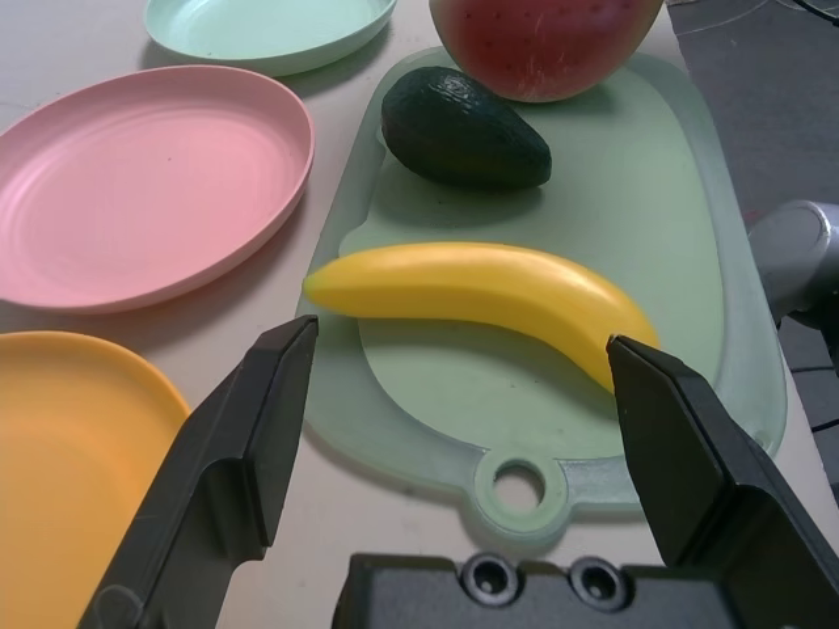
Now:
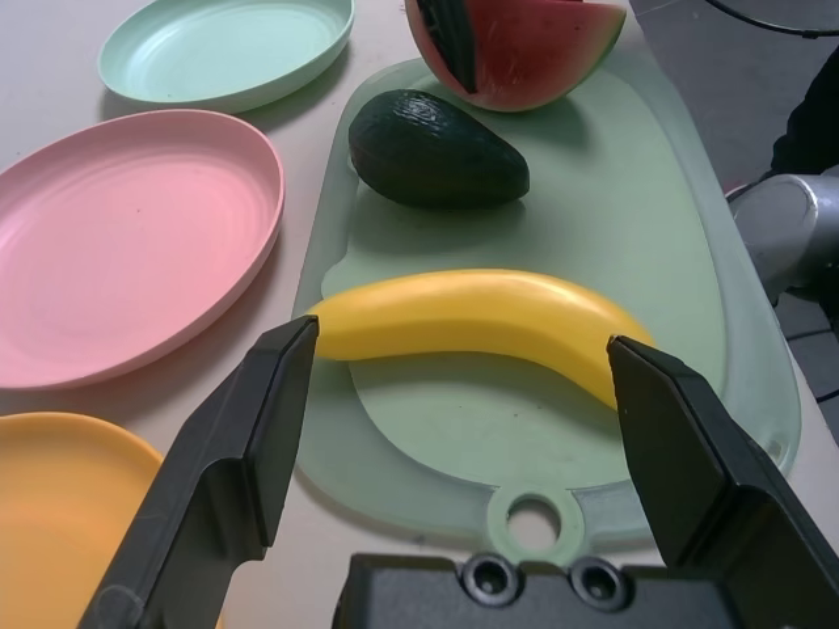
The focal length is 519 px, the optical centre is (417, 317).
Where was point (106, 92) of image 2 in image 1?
[150, 42]
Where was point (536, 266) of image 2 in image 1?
[549, 251]
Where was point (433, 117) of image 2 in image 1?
[466, 95]
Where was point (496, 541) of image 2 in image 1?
[482, 502]
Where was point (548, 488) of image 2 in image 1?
[536, 456]
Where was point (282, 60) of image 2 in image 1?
[323, 31]
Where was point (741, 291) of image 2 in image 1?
[744, 296]
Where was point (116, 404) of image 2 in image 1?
[130, 336]
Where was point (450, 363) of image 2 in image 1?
[455, 331]
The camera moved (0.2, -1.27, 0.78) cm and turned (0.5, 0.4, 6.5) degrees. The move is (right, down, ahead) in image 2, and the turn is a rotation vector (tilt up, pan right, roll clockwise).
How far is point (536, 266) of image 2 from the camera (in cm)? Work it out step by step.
In image 1: (549, 251)
Lens distortion: small
With the camera's turn undone = (549, 251) rotated by (-0.5, -0.4, -6.5) degrees = (537, 241)
Parallax in y = 241 − 266 = -25 px
Pixels from centre = 241 − 317 = -76 px
Depth = (focal length × move down − pixels from centre × move ahead) / parallax = (519 × (-1.27) − (-76) × 0.78) / (-25) = (-659.13 − (-59.28)) / (-25) = -599.85 / (-25) = 24.0 cm
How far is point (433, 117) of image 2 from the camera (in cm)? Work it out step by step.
In image 1: (466, 95)
Lens distortion: small
With the camera's turn undone = (466, 95) rotated by (-0.5, -0.4, -6.5) degrees = (437, 97)
Parallax in y = 97 − 117 = -20 px
Pixels from centre = 97 − 317 = -220 px
Depth = (focal length × move down − pixels from centre × move ahead) / parallax = (519 × (-1.27) − (-220) × 0.78) / (-20) = (-659.13 − (-171.6)) / (-20) = -487.53 / (-20) = 24.4 cm
